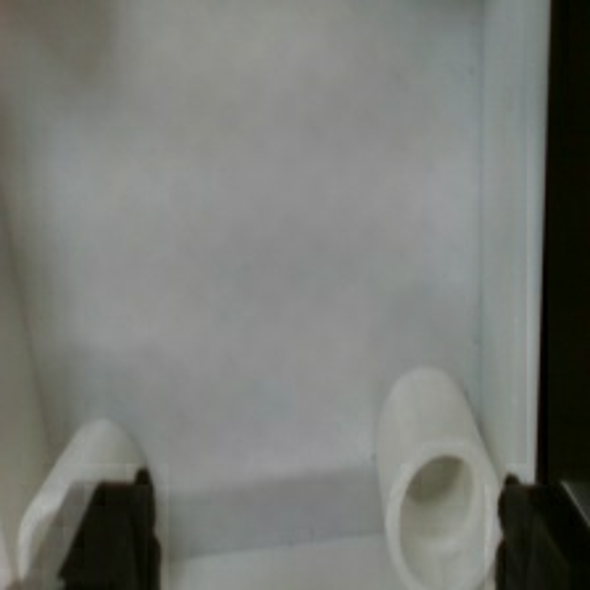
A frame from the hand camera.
- Which one is closer to the lens, the spot at column 572, row 67 or the spot at column 317, row 546, in this image?
(1) the spot at column 317, row 546
(2) the spot at column 572, row 67
- 2
- What distance separates the spot at column 528, row 291 from the camera?
(1) 209 millimeters
(2) 66 millimeters
(3) 118 millimeters
(4) 37 millimeters
- 3
- Looking at this photo, what's the depth of the spot at column 509, row 85?
(1) 56 millimeters
(2) 115 millimeters
- 2
- Quick one: depth of the spot at column 262, row 370?
(1) 144 millimeters
(2) 101 millimeters
(3) 71 millimeters
- 1
- Tell me the distance between the spot at column 462, row 248 and the spot at column 572, row 67.
(1) 43 millimeters
(2) 25 millimeters
- 1
- Depth to the spot at column 462, row 248, please.
(1) 134 millimeters
(2) 222 millimeters
- 1
- I'm wondering how far the spot at column 322, row 88 is from the spot at column 509, row 85.
(1) 52 millimeters
(2) 86 millimeters
- 1
- Report the depth value at the spot at column 322, row 88.
(1) 1154 millimeters
(2) 553 millimeters
(3) 127 millimeters
(4) 265 millimeters
- 3
